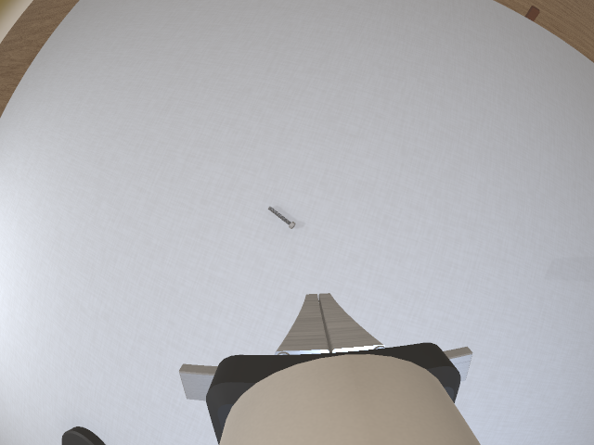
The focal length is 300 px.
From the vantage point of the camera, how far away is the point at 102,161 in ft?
1.073

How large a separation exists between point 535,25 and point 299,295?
1.995 feet

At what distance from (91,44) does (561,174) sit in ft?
2.539

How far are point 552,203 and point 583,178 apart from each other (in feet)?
0.296

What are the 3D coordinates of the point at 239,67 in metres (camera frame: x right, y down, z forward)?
(-0.072, -0.196, 0.337)

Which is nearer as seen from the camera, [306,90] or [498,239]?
[498,239]

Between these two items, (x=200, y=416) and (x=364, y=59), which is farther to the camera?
(x=364, y=59)

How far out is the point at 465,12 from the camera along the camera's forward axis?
0.339 m

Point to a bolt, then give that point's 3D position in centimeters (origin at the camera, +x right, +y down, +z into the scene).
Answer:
[282, 218], at (-1.4, -0.4, 29.1)

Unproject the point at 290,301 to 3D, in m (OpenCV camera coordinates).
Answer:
(-0.006, 0.076, 0.280)

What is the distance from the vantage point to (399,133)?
1.001ft

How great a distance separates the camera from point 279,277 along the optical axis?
0.936ft

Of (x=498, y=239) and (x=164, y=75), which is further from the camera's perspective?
(x=164, y=75)

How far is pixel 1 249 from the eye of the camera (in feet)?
1.050

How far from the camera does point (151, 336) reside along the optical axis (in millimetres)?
282

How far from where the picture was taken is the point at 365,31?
1.105ft

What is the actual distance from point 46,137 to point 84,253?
228mm

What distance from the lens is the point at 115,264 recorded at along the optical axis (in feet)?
0.983
